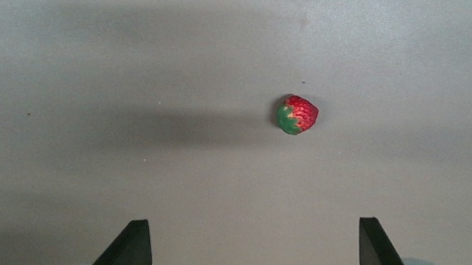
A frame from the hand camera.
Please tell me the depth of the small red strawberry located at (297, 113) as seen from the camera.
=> The depth is 29.1cm.
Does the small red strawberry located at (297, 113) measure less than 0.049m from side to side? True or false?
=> True
